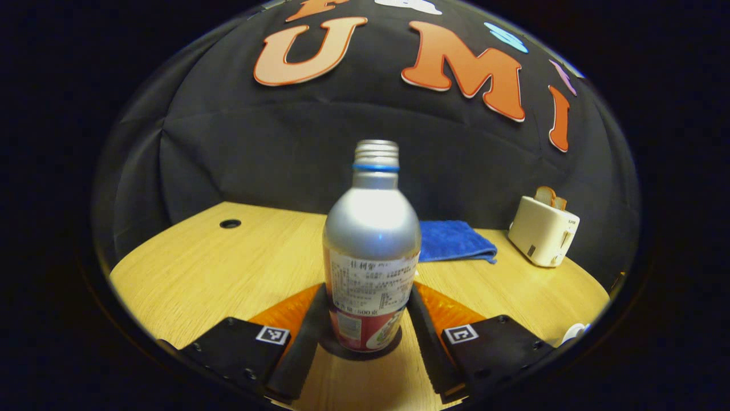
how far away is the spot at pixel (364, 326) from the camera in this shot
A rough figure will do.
It's roughly 10 cm from the lens.
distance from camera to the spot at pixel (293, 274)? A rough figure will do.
That's 24 cm.
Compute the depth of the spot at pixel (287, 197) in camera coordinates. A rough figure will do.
Maybe 42 cm.
